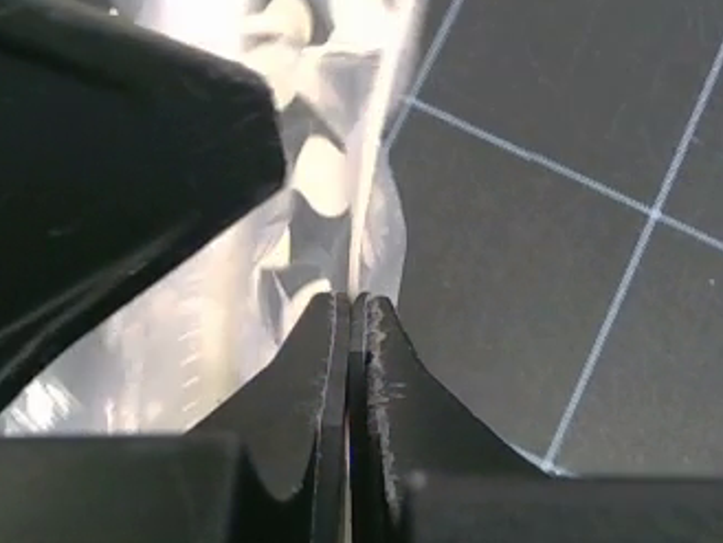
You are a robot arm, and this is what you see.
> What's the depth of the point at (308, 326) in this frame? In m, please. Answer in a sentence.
The estimated depth of the point at (308, 326) from the camera is 0.13 m.
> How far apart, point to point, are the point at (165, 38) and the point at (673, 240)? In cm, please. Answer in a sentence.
The estimated distance from the point at (673, 240) to the point at (165, 38) is 31 cm.
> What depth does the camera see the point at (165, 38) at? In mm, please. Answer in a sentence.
The camera sees the point at (165, 38) at a depth of 72 mm.
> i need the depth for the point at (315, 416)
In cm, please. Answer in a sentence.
From where the picture was taken, the point at (315, 416) is about 9 cm away.
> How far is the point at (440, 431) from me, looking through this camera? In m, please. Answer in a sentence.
In this image, the depth of the point at (440, 431) is roughly 0.09 m.
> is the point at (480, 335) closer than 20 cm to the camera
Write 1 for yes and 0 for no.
0
